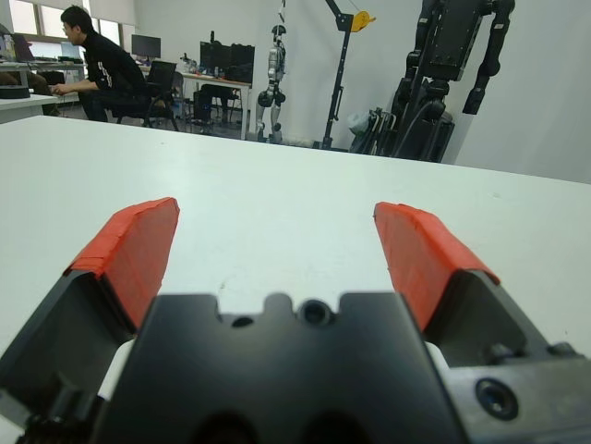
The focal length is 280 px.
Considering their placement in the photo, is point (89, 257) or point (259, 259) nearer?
point (89, 257)

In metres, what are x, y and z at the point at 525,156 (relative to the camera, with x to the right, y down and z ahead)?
(2.284, -0.694, 2.529)

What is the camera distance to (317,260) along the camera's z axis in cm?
25.8

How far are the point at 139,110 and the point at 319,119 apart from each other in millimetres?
1822

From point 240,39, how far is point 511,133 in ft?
9.93

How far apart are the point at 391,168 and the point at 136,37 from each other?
416.4 cm

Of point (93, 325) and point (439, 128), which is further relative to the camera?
point (439, 128)

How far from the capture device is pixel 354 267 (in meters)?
0.26

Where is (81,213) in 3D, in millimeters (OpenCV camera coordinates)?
(-201, -19, 284)

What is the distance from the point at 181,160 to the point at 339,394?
0.50m

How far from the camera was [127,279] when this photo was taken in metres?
0.08

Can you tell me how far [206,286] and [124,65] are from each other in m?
2.74

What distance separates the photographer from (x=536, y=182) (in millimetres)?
634

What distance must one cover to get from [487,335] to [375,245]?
23.6cm

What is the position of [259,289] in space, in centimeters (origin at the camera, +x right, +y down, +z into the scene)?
(-1.5, 4.4, 21.4)

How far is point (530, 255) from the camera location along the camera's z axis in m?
0.32

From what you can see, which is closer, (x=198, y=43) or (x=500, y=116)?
(x=500, y=116)

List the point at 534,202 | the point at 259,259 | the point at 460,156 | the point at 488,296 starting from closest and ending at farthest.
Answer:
the point at 488,296
the point at 259,259
the point at 534,202
the point at 460,156

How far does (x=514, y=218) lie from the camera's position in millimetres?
416

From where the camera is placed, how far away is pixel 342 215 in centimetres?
35.3

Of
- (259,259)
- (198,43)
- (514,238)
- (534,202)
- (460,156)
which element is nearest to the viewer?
(259,259)

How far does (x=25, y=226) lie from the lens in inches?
9.90

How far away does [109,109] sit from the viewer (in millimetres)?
2348
